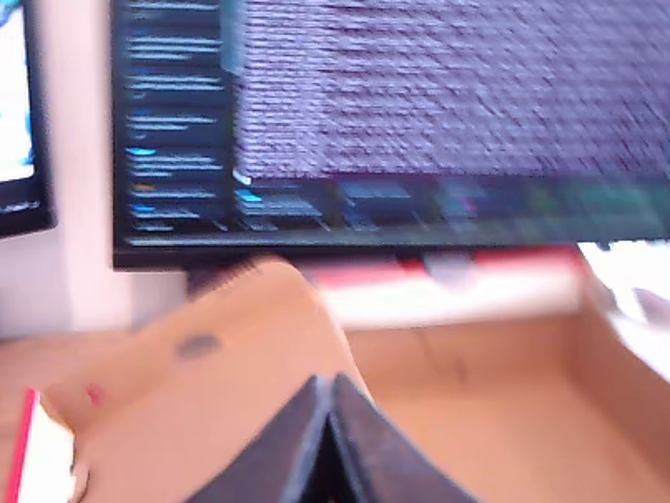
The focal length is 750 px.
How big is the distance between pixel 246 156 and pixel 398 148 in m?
0.12

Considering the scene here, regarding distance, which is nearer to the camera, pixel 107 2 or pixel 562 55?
pixel 107 2

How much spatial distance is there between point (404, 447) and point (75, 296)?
0.64 meters

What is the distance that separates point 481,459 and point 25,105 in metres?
0.42

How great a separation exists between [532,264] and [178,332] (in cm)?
28.1

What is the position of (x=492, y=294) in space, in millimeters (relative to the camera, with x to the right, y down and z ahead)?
(117, 32, 562)

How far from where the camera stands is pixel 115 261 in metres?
0.57

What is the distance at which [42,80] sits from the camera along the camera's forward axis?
0.57m

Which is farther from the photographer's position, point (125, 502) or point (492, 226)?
point (492, 226)

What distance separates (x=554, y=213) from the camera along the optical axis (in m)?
0.61

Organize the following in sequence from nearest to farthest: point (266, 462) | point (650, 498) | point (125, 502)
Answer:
point (266, 462), point (125, 502), point (650, 498)

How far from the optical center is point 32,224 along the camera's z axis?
0.60m

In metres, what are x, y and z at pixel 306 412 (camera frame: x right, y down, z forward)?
(-0.004, 0.025, 0.115)

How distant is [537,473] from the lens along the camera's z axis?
51.5 centimetres

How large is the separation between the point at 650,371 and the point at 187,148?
36.1 cm

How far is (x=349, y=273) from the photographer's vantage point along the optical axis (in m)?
0.57

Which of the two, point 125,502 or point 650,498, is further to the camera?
point 650,498

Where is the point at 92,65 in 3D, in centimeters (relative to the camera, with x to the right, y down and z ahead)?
(-19.8, -15.2, 60.7)

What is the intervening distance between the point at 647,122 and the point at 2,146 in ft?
1.64

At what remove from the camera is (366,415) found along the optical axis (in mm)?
113

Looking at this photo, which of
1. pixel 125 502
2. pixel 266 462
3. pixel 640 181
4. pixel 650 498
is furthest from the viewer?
pixel 640 181

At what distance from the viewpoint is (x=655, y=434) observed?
525 millimetres

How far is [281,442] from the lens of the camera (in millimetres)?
104
